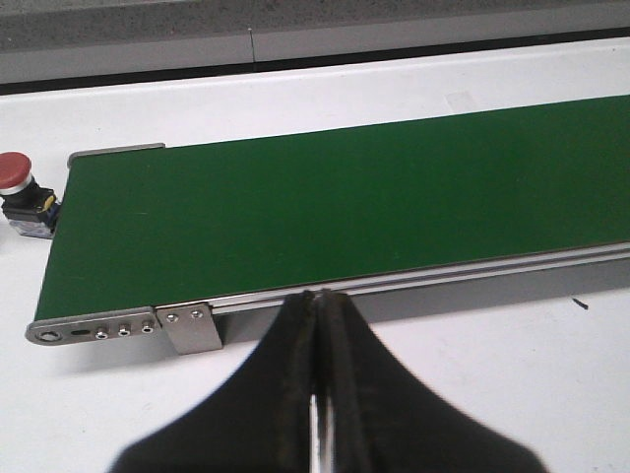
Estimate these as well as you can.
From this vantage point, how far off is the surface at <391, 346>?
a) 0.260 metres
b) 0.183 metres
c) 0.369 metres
c
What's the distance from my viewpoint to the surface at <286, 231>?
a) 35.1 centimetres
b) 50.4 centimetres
a
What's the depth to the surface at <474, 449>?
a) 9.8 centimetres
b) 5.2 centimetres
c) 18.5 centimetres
b
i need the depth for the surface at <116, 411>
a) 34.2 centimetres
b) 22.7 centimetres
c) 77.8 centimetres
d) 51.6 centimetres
a
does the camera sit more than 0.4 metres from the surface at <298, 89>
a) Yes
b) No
a
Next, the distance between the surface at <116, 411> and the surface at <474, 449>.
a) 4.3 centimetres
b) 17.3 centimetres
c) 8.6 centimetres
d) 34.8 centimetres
d
